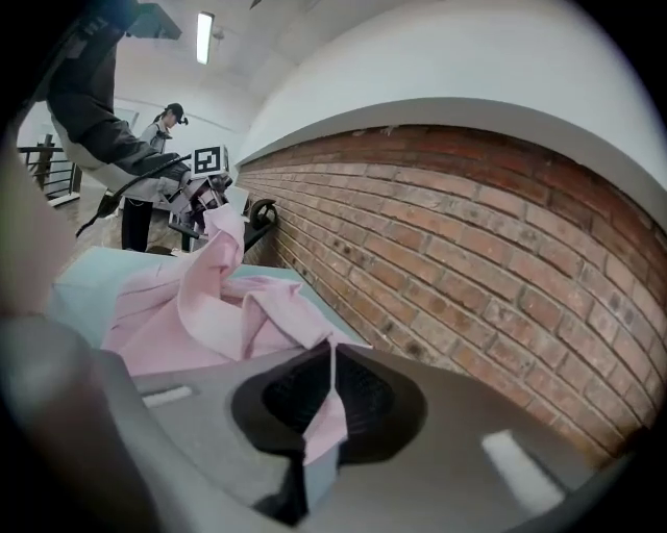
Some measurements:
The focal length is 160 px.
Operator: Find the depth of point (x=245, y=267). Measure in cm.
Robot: ~56.0 cm
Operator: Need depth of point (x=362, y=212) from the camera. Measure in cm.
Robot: ~51.2 cm
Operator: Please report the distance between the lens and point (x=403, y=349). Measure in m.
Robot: ~0.366 m
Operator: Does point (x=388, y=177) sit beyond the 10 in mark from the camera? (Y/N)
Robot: Y
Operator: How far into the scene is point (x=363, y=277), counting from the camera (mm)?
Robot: ~481 mm
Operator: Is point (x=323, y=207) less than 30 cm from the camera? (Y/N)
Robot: N
